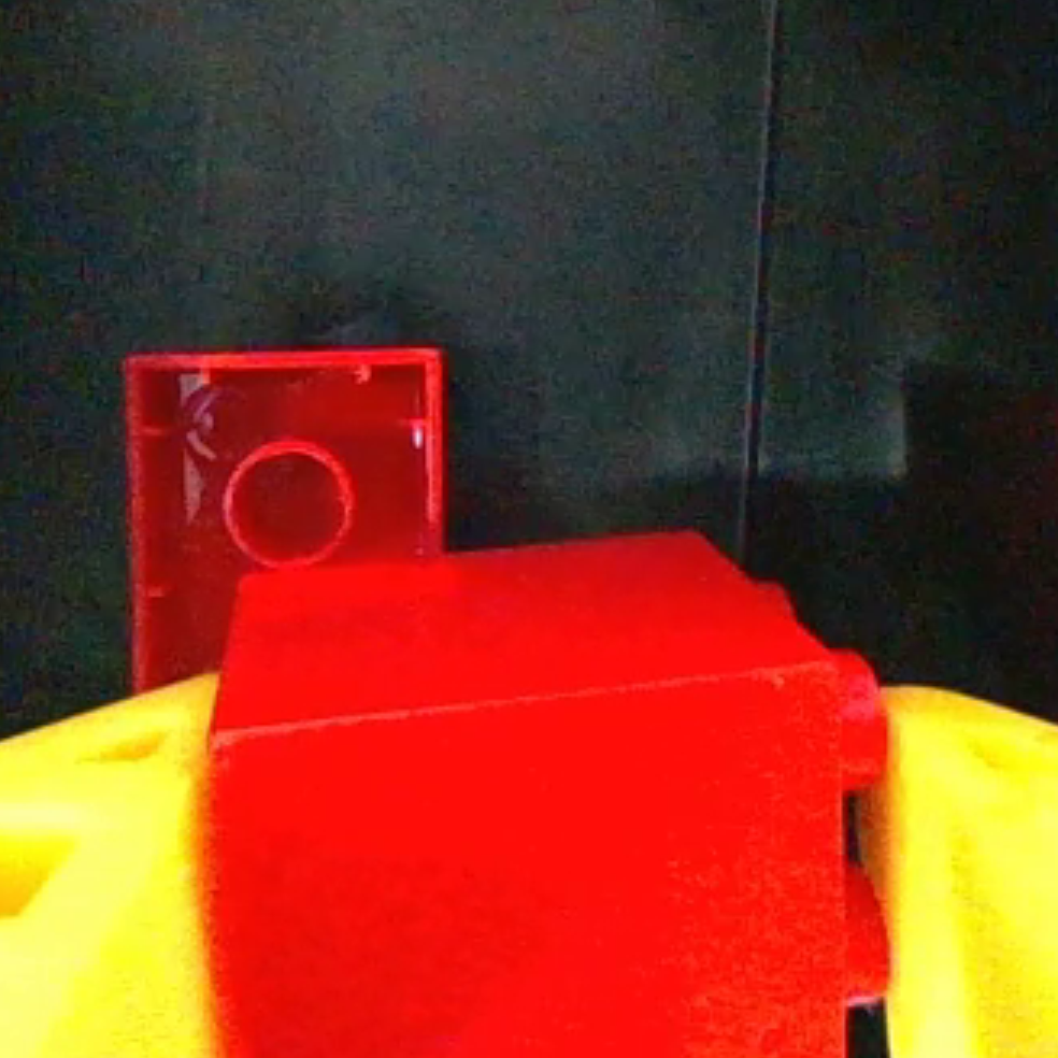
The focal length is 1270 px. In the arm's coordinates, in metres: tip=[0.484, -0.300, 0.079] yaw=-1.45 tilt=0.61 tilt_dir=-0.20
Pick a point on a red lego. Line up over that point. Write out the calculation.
Red lego: at (533, 833)
Spot straight below the gripper: (572, 752)
Gap right in the image: about -0.005 m
Gap up in the image: about 0.000 m
Image right, in the arm's axes = (cos(yaw), sin(yaw)) = (cos(-1.45), sin(-1.45)) = (0.121, -0.993)
Image up, in the arm's axes = (-sin(yaw), cos(yaw)) = (0.993, 0.121)
Move = gap right * image right + gap up * image up = -0.005 * (0.121, -0.993) + 0.000 * (0.993, 0.121) = (-0.001, 0.005) m
Target = tip + move = (0.484, -0.300) + (-0.001, 0.005) = (0.483, -0.295) m
Distance to move = sqrt((-0.001)^2 + 0.005^2) = 0.005 m
Lined up already (within 0.02 m)? 0.005 < 0.02, so yes
